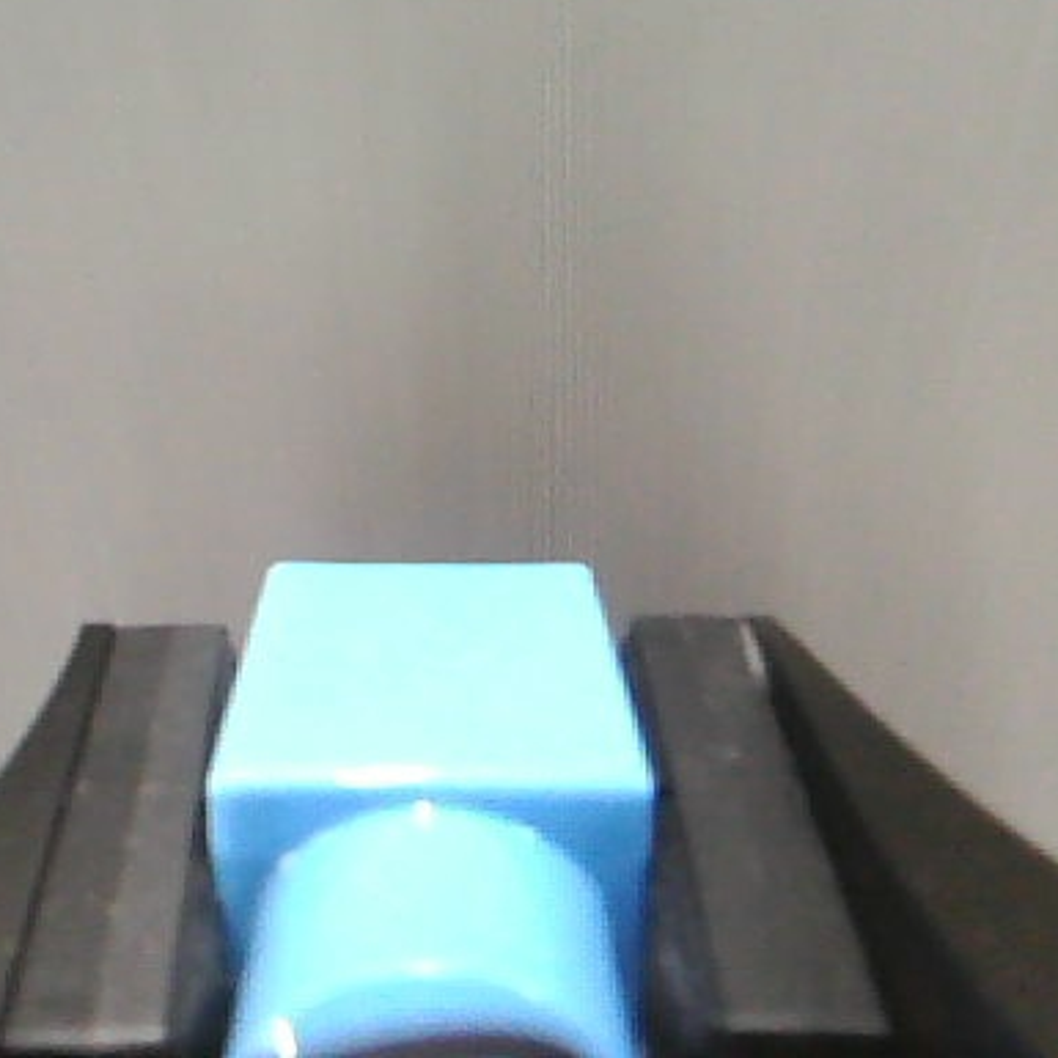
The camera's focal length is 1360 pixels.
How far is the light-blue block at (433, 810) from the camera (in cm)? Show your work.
Actual size ≈ 2.8 cm
Endpoints: (210, 810), (649, 810)
Size in pixels = 649 - 210 = 439 px
Depth = focal length · actual size / size in pixels = 1360 · 2.8 / 439 = 8.7 cm
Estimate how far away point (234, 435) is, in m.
0.349
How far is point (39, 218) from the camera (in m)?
0.354
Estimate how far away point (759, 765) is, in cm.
9.1
